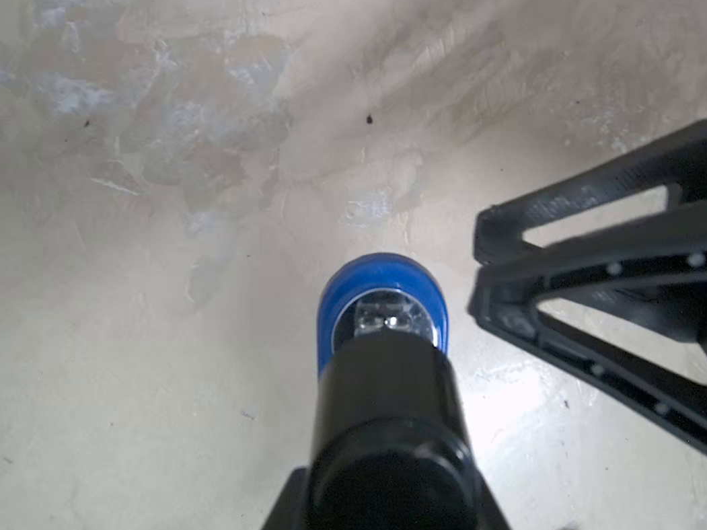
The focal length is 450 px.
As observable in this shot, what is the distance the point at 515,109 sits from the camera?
0.687 ft

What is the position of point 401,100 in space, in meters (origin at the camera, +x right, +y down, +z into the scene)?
(0.023, -0.072, 0.205)

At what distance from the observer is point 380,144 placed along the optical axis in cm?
20.6

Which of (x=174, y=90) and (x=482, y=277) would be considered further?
(x=174, y=90)

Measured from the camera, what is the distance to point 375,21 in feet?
0.66

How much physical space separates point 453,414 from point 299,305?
0.469ft

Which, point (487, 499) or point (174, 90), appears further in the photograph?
point (174, 90)

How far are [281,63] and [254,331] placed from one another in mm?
113

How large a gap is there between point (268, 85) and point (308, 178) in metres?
0.04

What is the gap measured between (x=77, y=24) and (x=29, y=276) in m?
0.10

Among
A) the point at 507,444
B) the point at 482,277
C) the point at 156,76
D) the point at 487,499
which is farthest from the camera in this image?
the point at 507,444

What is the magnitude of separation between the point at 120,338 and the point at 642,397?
19.7cm

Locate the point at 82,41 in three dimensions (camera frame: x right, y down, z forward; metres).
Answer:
(-0.113, -0.089, 0.193)

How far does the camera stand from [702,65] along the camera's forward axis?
0.705 feet

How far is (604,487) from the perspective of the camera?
0.761ft

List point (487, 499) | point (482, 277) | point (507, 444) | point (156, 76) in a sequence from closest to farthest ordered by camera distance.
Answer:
point (487, 499) < point (482, 277) < point (156, 76) < point (507, 444)

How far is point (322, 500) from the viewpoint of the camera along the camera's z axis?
6.7cm

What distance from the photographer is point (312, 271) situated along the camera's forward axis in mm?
210

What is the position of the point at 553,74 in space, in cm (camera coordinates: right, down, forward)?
(9.8, -8.8, 20.9)

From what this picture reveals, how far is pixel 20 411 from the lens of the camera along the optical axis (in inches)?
8.11

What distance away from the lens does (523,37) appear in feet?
0.68

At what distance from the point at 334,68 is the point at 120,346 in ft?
0.49
